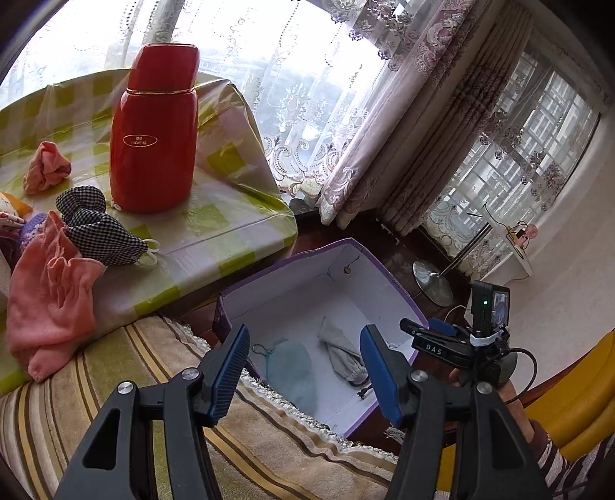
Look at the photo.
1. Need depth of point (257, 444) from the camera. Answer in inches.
4.4
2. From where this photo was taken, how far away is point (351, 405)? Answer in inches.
12.7
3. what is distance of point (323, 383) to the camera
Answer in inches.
14.3
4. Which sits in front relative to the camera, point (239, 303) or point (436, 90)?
point (239, 303)
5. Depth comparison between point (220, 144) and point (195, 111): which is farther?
point (220, 144)
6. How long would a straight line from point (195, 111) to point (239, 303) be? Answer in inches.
11.2
